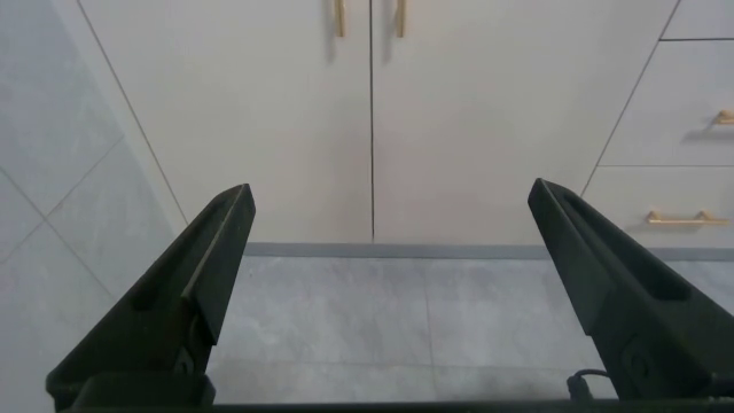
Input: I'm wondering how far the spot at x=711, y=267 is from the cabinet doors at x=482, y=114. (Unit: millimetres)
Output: Roughly 762 millimetres.
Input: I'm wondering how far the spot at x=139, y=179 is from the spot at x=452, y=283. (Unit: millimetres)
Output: Roughly 678 millimetres.
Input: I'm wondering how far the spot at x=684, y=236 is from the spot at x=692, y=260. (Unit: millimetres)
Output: Roughly 156 millimetres.
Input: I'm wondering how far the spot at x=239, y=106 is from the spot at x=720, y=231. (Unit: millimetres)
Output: Roughly 990 millimetres.
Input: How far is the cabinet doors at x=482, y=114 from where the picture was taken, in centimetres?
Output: The camera is 58.4 centimetres from the cabinet doors at x=482, y=114.
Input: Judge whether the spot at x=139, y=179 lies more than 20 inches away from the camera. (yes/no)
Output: Yes.
